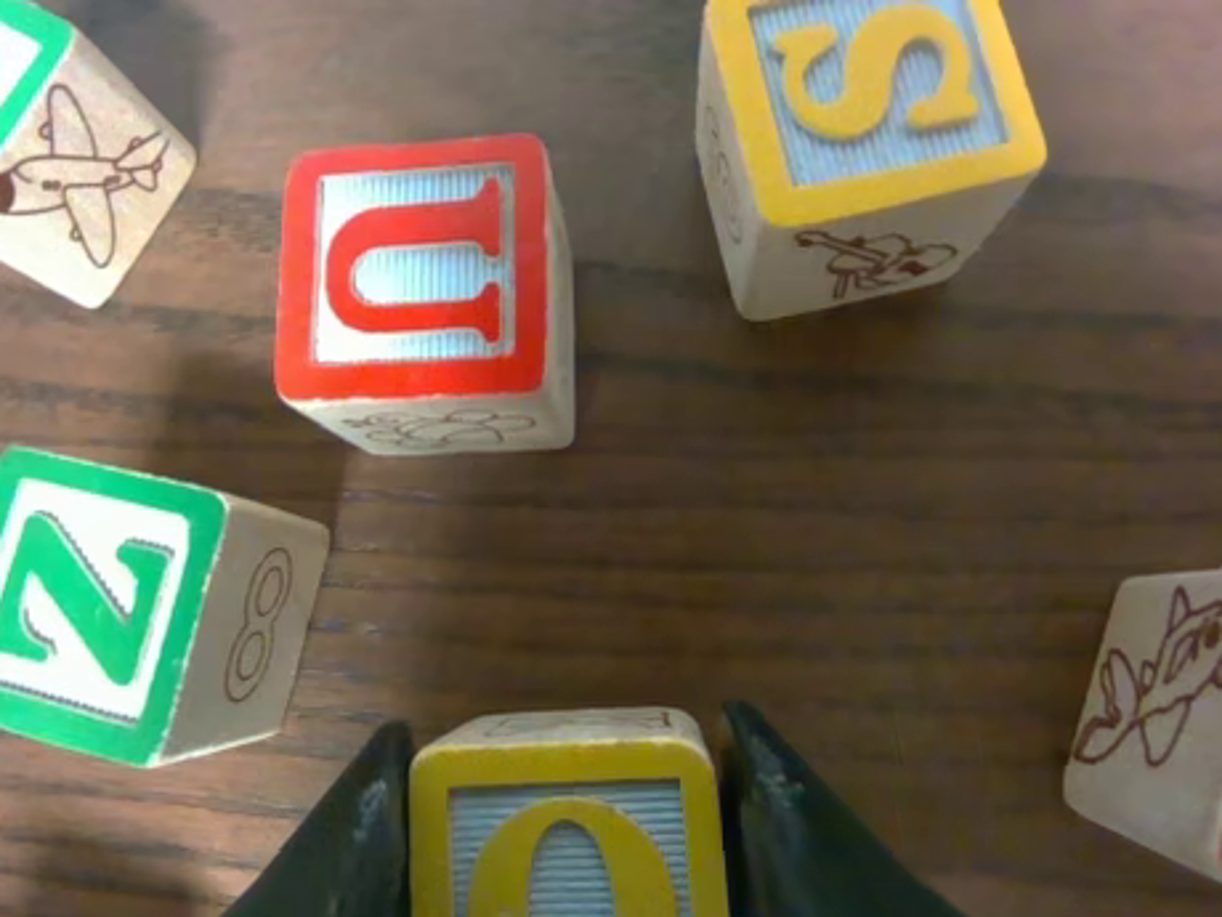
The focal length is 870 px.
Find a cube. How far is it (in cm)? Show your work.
Position in the image: (118, 649)
Endpoints: (91, 754), (163, 479)
Span in pixels = sqrt((163 - 91)**2 + (754 - 479)**2) = 284 px
Actual span ~ 3.0 cm
Distance from the camera = focal length * actual span / span in pixels = 870 * 3.0 / 284 = 9.2 cm
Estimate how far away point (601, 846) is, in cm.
8.0
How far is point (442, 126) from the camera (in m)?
0.131
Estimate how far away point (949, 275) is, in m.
0.115
